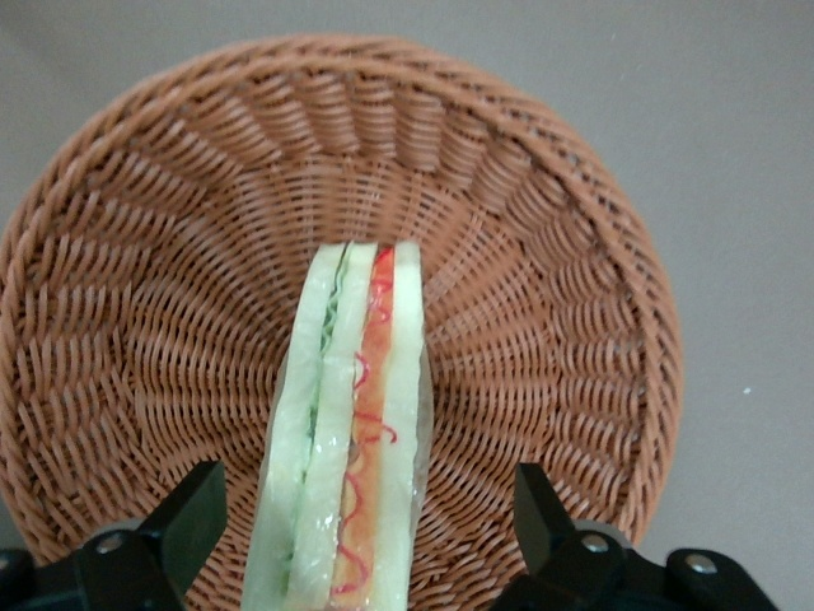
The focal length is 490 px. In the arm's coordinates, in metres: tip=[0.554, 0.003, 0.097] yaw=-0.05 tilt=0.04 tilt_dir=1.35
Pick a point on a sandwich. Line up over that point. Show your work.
Sandwich: pixel (345, 447)
Where the gripper would land: (373, 470)
Offset right in the image ≈ -0.009 m
Offset up in the image ≈ 0.009 m
Image right, in the arm's axes = (cos(yaw), sin(yaw)) = (cos(-0.05), sin(-0.05)) = (0.999, -0.050)
Image up, in the arm's axes = (-sin(yaw), cos(yaw)) = (0.050, 0.999)
Move = offset right · image right + offset up · image up = -0.009 · (0.999, -0.050) + 0.009 · (0.050, 0.999) = (-0.009, 0.009) m
Target = tip + move = (0.554, 0.003) + (-0.009, 0.009) = (0.545, 0.012) m
Distance to move = √((-0.009)² + 0.009²) = 0.013 m
Lined up before the move (within 0.02 m)? 0.013 < 0.02, so yes
